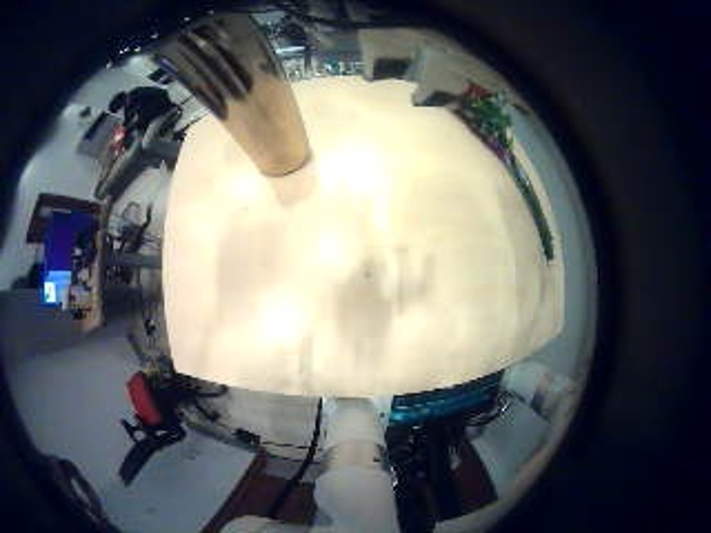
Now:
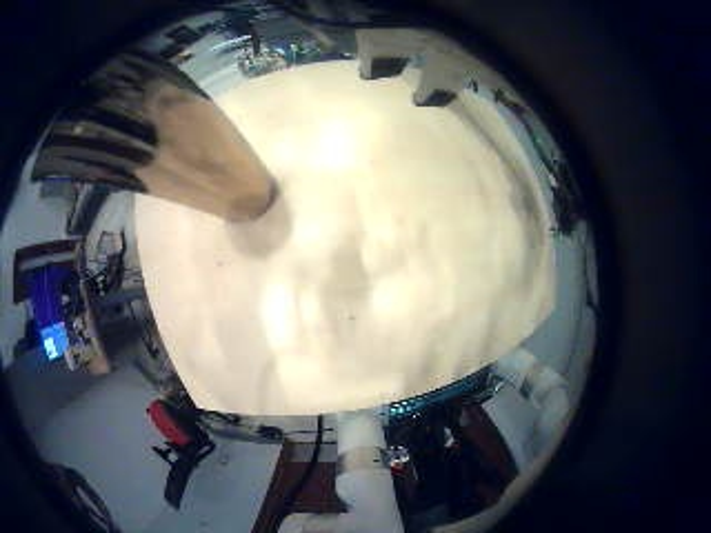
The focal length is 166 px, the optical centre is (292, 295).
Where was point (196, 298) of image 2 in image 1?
[213, 242]
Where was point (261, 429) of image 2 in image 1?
[238, 432]
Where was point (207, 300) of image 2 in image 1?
[223, 245]
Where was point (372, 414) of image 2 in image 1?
[372, 410]
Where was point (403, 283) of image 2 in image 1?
[420, 252]
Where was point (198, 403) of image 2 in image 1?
[182, 366]
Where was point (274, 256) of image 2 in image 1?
[299, 208]
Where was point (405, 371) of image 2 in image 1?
[418, 355]
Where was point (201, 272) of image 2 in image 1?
[225, 217]
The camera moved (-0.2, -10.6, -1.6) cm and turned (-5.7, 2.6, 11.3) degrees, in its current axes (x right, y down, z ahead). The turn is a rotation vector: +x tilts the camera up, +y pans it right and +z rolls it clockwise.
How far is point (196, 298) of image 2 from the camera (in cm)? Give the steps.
Same point in image 1: (213, 242)
Lens distortion: too large to triangulate
Estimated depth ≈ 30.0 cm
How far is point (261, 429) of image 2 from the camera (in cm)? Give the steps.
Same point in image 1: (238, 432)
Lens distortion: too large to triangulate
Estimated depth ≈ 135.9 cm
